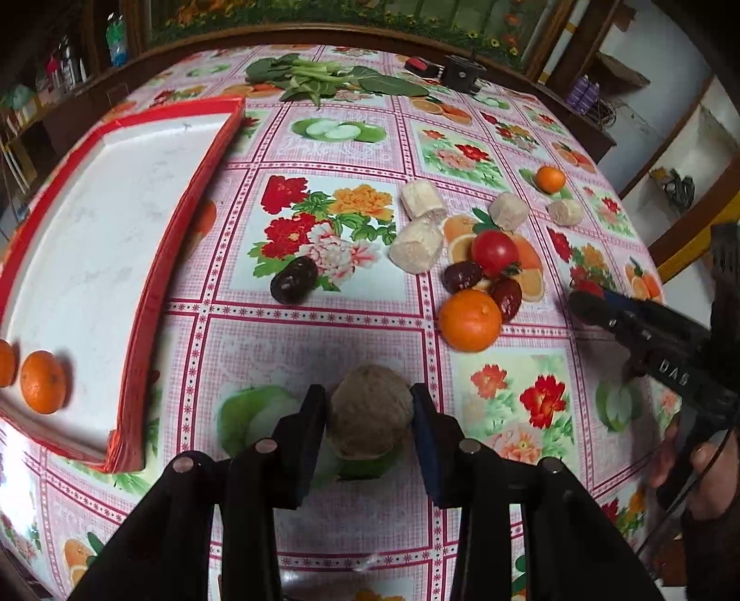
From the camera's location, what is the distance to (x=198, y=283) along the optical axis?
139 mm

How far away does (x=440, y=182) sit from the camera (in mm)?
208

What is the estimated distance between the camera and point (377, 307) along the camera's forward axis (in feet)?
0.50

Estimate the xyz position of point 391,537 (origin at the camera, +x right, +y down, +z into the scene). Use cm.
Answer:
(1.2, 10.2, 10.3)

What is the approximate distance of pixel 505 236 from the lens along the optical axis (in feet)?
0.52

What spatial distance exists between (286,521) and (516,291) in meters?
0.17

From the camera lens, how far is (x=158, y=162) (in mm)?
171

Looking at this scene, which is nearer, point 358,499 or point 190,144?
point 358,499

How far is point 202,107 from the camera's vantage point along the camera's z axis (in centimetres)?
18.2

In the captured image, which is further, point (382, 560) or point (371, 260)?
point (371, 260)

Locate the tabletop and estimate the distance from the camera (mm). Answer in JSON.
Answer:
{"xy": [323, 342], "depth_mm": 139}

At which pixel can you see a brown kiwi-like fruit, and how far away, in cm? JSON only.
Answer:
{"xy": [370, 416], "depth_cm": 9.9}

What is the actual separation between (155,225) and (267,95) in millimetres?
220

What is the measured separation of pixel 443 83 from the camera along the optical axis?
1.134ft

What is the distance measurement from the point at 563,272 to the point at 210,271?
26.3cm

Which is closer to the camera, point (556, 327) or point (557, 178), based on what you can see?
point (556, 327)

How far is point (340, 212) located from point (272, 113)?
165mm

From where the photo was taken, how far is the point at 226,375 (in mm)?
123

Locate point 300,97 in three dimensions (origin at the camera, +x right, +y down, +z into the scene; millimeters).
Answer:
(-74, -251, 244)
